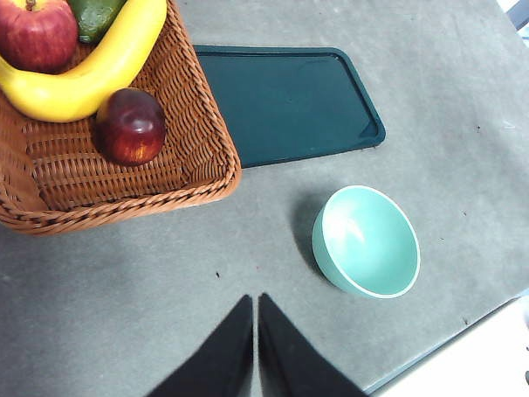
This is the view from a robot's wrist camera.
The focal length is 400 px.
Please say if the banana near column 84, row 74 is on the left or right of the tool.
1: left
2: right
1: left
Need the vertical delta between the gripper's pointing axis and the banana near column 84, row 74 in gripper coordinates.
1: down: 6.0 cm
2: up: 6.0 cm
2: up: 6.0 cm
For this image, determine the depth of the banana near column 84, row 74.
1: 71.7 cm
2: 149.4 cm
3: 34.4 cm
4: 311.5 cm
3: 34.4 cm
